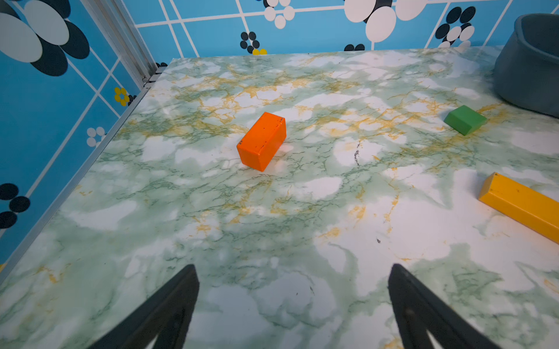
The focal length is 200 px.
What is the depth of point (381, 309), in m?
0.146
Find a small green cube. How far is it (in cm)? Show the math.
Position in the image: (464, 119)
Edge pixels: (458, 131), (472, 109)
Apparent size = sqrt((472 - 458)^2 + (131 - 109)^2) = 26 px
Real size: about 3.3 cm
Distance = focal length * real size / apparent size = 200 * 3.3 / 26 = 25.4 cm
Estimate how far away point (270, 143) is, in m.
0.218
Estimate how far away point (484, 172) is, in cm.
21.3
